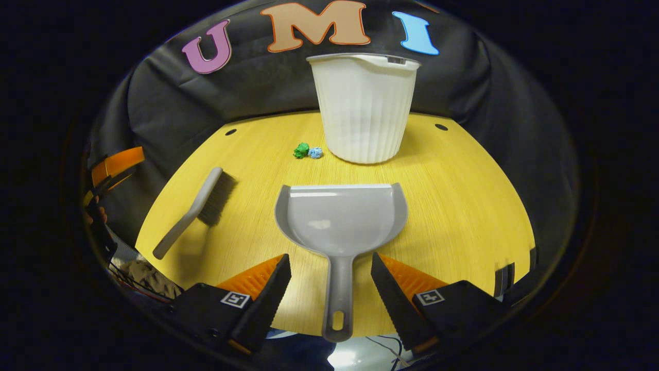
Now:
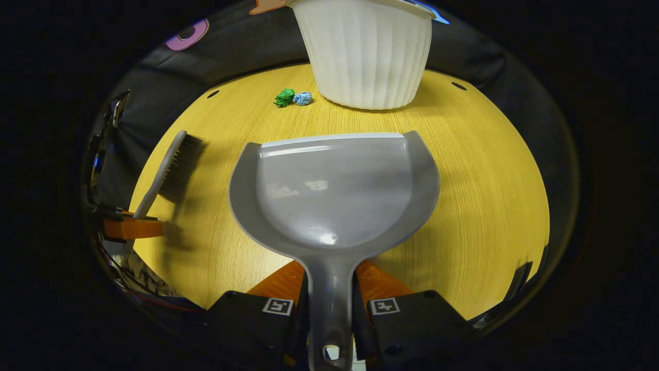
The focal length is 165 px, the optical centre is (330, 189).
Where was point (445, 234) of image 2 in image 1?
[417, 247]
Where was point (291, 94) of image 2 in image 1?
[307, 148]
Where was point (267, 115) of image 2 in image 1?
[288, 164]
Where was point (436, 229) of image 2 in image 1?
[410, 244]
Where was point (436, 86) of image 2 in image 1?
[420, 132]
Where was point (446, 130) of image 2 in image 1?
[422, 175]
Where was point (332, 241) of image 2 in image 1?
[341, 251]
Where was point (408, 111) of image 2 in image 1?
[393, 162]
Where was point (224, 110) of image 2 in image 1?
[247, 152]
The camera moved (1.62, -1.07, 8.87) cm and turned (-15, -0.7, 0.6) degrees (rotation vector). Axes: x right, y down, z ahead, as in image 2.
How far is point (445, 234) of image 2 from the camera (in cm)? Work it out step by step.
Match in image 1: (417, 247)
Lens distortion: too large to triangulate
Estimated depth ≈ 12.7 cm
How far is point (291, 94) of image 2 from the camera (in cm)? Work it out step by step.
Match in image 1: (307, 148)
Lens distortion: too large to triangulate
Estimated depth ≈ 22.5 cm
